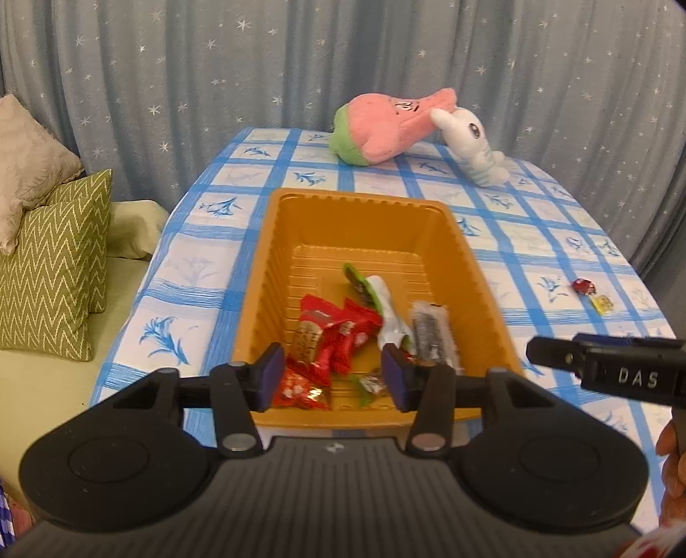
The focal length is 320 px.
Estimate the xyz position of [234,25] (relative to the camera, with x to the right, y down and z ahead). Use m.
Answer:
(-0.250, -0.591, 0.552)

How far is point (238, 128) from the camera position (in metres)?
0.752

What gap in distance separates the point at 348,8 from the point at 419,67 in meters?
0.222

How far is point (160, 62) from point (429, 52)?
0.650 metres

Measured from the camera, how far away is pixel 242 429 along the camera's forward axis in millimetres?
64

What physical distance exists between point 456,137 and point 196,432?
0.563 metres

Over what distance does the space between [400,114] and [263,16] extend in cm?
41.6

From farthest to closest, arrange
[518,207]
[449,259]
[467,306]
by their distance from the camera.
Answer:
1. [518,207]
2. [449,259]
3. [467,306]

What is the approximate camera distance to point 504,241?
0.450 metres

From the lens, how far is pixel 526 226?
19.42 inches

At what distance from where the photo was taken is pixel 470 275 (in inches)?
11.72

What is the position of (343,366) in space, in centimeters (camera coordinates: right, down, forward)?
(0.1, 7.2, 26.2)

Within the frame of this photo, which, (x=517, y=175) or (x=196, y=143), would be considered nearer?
(x=517, y=175)

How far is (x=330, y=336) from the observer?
0.257 metres

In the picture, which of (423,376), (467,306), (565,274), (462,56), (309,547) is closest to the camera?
(309,547)

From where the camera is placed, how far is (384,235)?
0.393 m

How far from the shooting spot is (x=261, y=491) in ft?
0.153

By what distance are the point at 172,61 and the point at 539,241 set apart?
2.953 feet

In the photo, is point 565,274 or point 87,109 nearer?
point 565,274

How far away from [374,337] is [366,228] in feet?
0.475

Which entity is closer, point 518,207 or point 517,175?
point 518,207

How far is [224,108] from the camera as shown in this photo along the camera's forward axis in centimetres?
70.8

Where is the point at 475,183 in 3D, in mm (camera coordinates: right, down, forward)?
(264, -187, 586)
